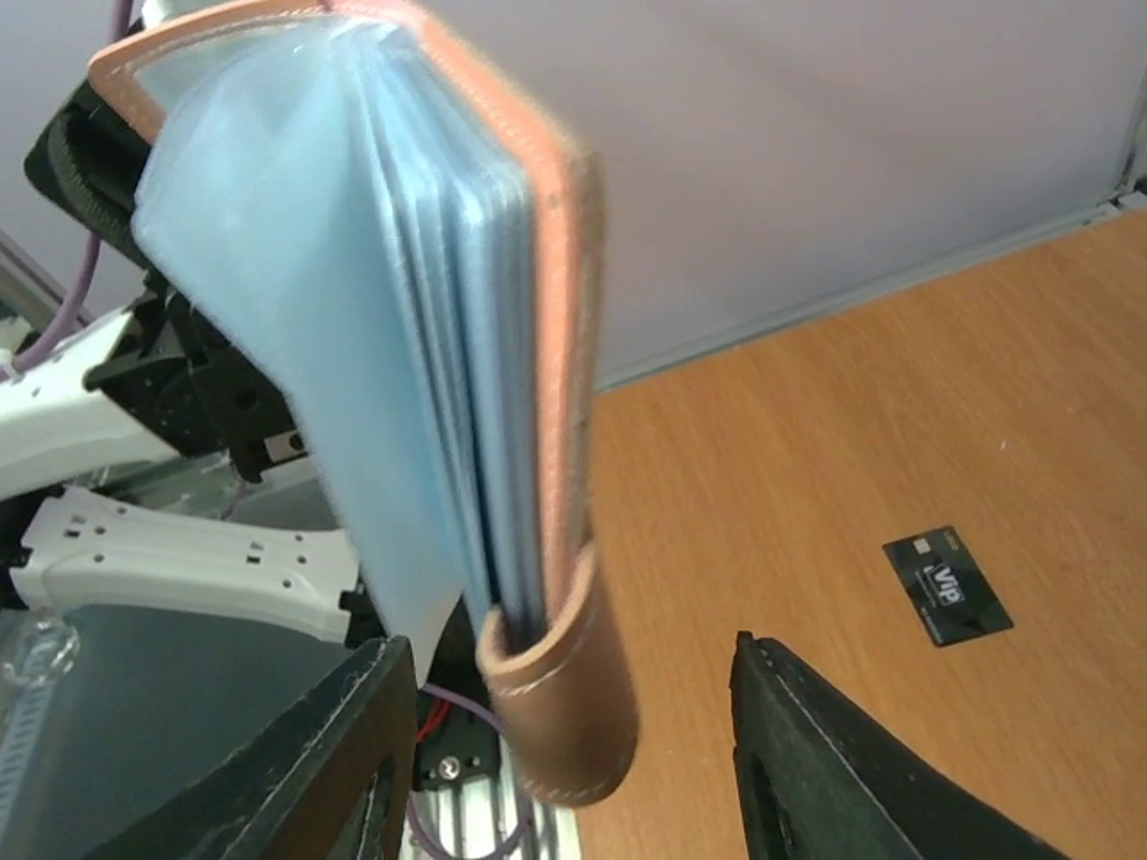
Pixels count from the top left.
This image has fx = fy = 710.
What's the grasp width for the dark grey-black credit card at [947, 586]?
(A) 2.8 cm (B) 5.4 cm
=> B
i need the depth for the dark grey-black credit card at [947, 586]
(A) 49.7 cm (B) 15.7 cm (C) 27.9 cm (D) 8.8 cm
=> A
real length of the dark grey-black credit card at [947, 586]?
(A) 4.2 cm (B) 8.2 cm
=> B
